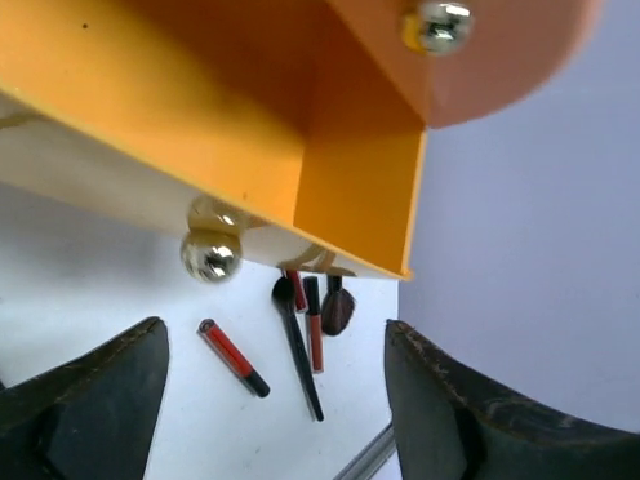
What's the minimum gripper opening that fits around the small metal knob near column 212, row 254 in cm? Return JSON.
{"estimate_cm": 2.2}
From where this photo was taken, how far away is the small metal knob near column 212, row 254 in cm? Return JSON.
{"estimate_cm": 18.2}
